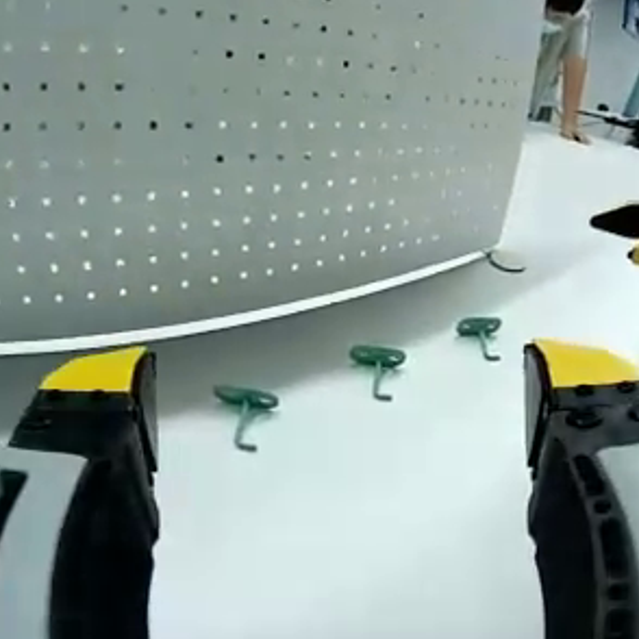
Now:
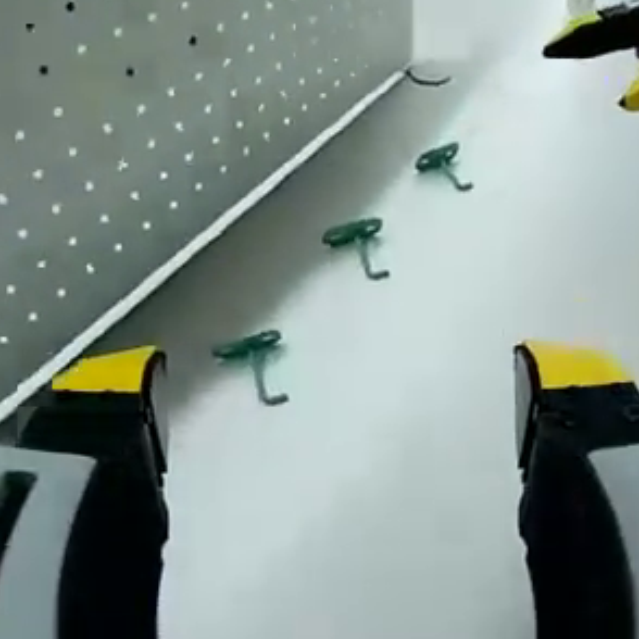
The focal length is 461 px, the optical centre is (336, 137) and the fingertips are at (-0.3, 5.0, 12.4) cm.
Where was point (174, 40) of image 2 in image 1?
[294, 149]
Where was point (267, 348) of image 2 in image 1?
[261, 409]
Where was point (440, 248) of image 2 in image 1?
[450, 395]
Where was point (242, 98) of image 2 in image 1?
[332, 218]
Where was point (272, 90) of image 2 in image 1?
[360, 222]
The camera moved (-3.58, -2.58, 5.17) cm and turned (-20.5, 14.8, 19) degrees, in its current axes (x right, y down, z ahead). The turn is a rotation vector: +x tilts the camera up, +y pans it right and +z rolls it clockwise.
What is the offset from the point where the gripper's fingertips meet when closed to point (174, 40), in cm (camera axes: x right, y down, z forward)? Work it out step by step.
Match in image 1: (294, 149)
Lens distortion: too large to triangulate
Depth ~ 27.6 cm
Right of the camera ~ -10.3 cm
Down from the camera ~ -6.2 cm
From the fingertips = (right, down, depth) - fingertips = (-10.3, -6.2, 27.6) - (-0.3, 5.0, 12.4) = (-10.0, -11.2, 15.2) cm
Is that point where the fingertips would close? no
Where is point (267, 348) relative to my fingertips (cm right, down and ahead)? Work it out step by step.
Match in image 1: (261, 409)
Lens distortion: too large to triangulate
Depth ~ 26.2 cm
Right of the camera ~ -4.3 cm
Down from the camera ~ 13.1 cm
From the fingertips = (right, down, depth) - fingertips = (-4.3, 13.1, 26.2) - (-0.3, 5.0, 12.4) = (-4.0, 8.1, 13.8) cm
Is that point where the fingertips would close? no
